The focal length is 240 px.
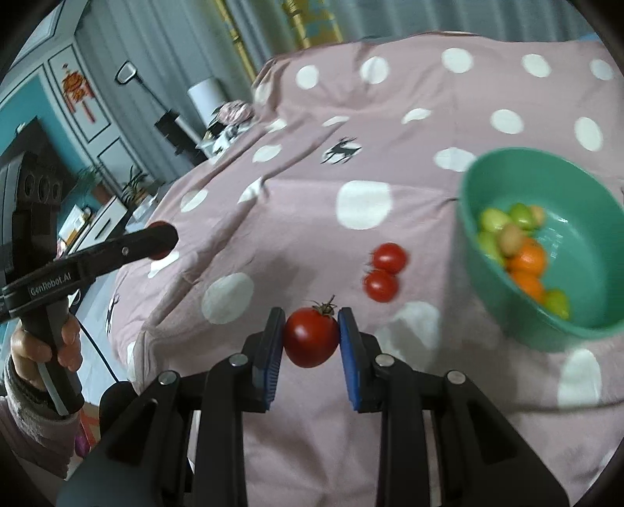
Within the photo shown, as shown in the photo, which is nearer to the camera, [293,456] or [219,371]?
[219,371]

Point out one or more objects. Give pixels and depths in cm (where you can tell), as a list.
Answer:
- cabinet (93, 129)
- green bowl (503, 164): 17.5 cm
- red tomato (311, 342): 10.1 cm

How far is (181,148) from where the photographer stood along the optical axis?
1.212 m

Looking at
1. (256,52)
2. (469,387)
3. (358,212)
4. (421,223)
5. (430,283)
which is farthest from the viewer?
(256,52)

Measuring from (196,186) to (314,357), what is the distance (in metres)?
0.506

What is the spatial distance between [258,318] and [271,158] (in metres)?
0.364

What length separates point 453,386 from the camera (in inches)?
2.30

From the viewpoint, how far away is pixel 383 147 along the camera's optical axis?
1.211 feet

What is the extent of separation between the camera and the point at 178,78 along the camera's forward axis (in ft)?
3.397

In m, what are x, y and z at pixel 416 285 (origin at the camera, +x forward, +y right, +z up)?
(0.182, 0.084, -0.025)

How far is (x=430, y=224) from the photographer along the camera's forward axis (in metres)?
0.220

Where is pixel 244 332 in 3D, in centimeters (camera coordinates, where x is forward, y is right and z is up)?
(22.6, -7.0, -7.9)

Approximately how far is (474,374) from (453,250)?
103 mm

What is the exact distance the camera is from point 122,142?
1.634 meters

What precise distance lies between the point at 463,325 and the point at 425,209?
0.410ft

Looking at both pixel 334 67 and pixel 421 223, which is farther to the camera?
pixel 334 67

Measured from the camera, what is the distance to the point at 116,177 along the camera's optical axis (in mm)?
1662

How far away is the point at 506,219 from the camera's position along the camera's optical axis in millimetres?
172
